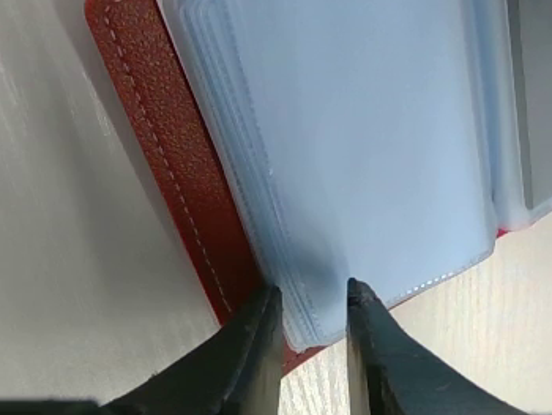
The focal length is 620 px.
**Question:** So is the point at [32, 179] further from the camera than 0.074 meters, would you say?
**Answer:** Yes.

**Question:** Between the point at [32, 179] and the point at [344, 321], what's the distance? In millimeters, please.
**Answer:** 83 millimeters.

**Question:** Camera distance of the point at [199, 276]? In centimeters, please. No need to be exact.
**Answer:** 14 centimeters.

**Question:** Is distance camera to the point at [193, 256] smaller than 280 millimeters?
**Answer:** Yes.

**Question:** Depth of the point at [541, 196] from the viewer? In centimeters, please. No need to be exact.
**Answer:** 17 centimeters.

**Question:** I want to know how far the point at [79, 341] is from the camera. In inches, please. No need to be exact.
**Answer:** 5 inches.

